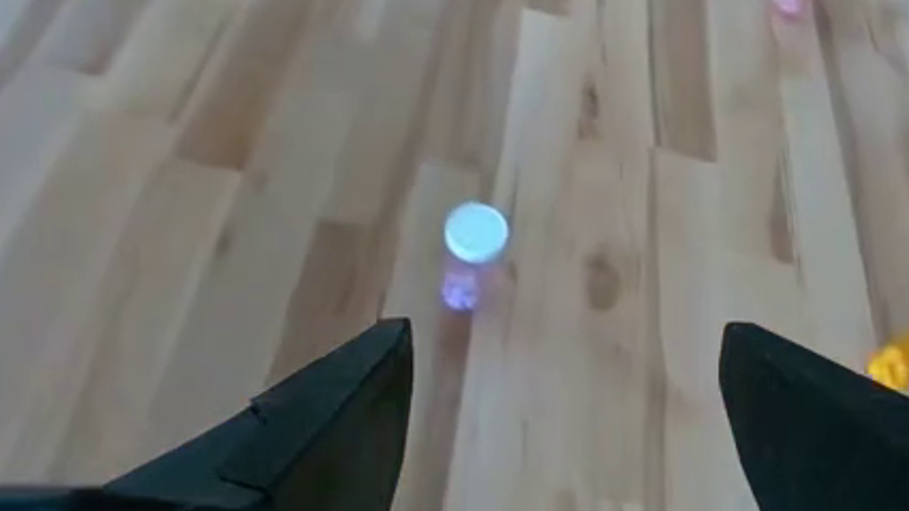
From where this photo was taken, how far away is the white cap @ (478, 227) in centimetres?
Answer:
30.2
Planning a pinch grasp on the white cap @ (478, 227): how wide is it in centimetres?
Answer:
2.7
